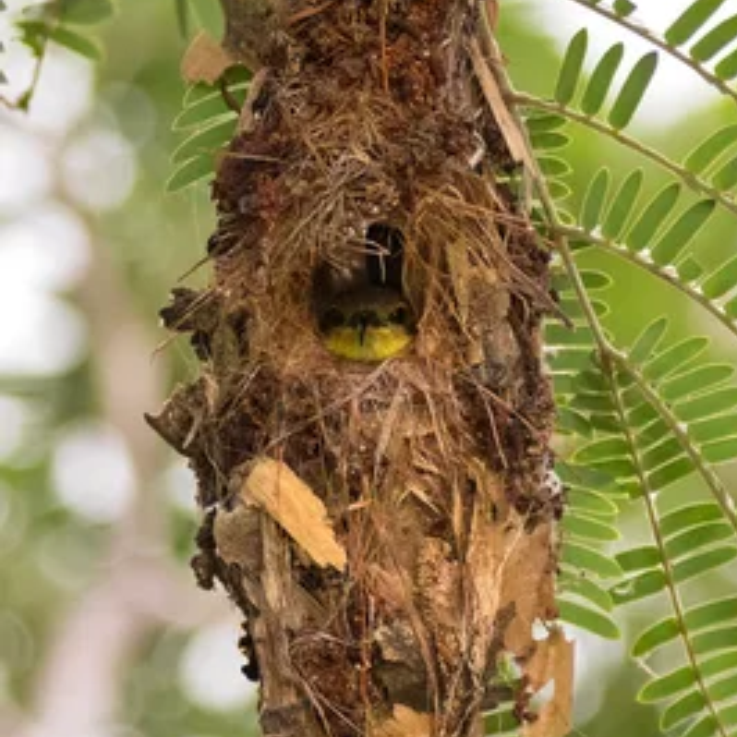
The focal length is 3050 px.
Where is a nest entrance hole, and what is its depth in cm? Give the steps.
Position in the image: (367, 300)
Opposite edges: (353, 356), (383, 223)
Size in pixels = √((383 − 353)² + (356 − 223)²) = 136 px
Actual size ≈ 2.7 cm
Depth = focal length × actual size / size in pixels = 3050 × 2.7 / 136 = 60.6 cm
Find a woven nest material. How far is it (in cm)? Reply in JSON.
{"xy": [422, 430], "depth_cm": 54.0}
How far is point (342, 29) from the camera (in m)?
0.550
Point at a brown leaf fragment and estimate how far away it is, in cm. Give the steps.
Position in the image: (295, 511)
Opposite edges: (253, 464), (344, 569)
Size in pixels = √((344 − 253)² + (569 − 464)²) = 139 px
Actual size ≈ 2.4 cm
Depth = focal length × actual size / size in pixels = 3050 × 2.4 / 139 = 52.7 cm
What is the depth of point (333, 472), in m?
0.534
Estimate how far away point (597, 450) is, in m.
0.596
